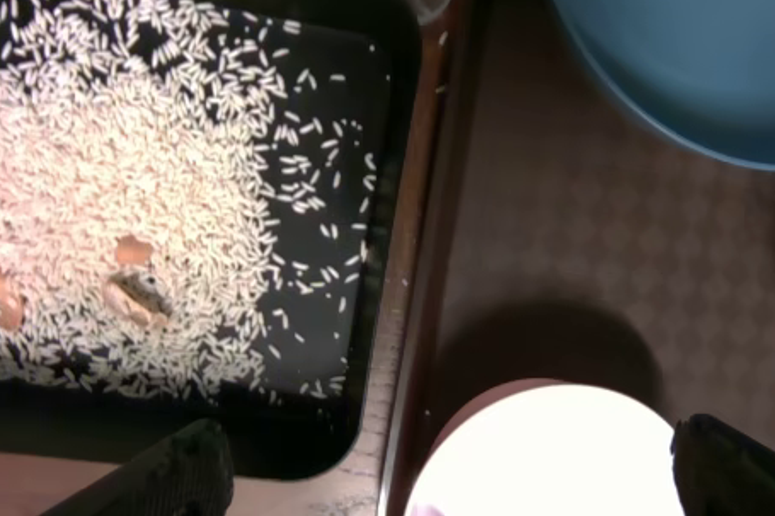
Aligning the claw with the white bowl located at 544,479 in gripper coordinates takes 0.044 m right and 0.134 m down.
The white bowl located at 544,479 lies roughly 0.180 m from the fingertips.
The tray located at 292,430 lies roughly 0.162 m from the fingertips.
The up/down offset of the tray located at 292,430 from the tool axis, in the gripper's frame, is 0.101 m down.
